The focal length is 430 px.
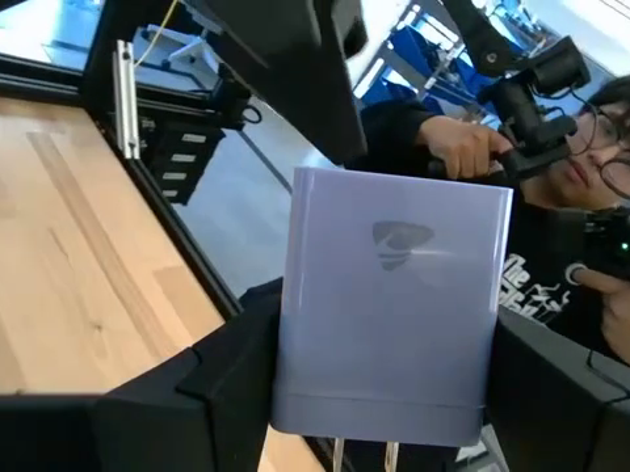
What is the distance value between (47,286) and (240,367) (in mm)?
389

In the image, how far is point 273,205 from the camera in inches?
97.27

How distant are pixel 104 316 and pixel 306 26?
373 millimetres

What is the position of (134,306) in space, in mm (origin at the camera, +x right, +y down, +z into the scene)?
(-176, 69, 422)

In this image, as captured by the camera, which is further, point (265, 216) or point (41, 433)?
point (265, 216)

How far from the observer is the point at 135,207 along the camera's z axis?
0.526 m

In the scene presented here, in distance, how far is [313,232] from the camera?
8.5cm

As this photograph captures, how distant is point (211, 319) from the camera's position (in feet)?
1.517

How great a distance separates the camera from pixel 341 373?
8.4cm

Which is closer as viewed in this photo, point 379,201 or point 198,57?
point 379,201

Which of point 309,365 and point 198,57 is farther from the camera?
point 198,57

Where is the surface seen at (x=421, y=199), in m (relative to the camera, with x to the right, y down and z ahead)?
(0.021, -0.007, 0.084)

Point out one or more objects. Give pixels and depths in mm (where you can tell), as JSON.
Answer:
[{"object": "lavender block", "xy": [390, 308], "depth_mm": 84}, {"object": "person", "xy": [593, 197]}]

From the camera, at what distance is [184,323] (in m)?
0.439

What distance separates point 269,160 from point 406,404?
2869mm

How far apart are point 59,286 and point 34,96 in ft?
1.023

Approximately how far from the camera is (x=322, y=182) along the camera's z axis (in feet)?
0.278

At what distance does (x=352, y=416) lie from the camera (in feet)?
0.277
